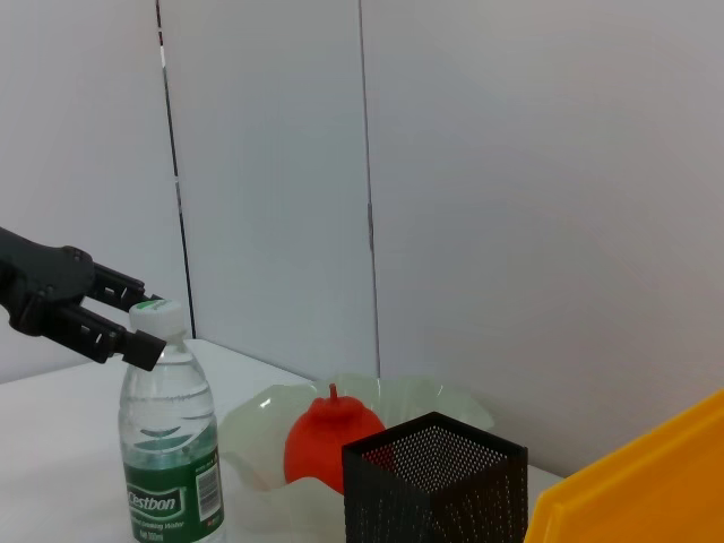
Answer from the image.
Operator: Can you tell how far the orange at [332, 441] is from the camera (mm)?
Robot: 521 mm
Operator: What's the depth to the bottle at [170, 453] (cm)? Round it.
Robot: 42 cm
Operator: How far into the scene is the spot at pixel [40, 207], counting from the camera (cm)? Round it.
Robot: 87 cm
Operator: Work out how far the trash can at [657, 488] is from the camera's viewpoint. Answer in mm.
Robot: 331 mm
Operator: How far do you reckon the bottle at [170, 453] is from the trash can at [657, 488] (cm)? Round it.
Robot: 28 cm
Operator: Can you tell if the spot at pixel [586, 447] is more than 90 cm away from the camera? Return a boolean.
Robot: False
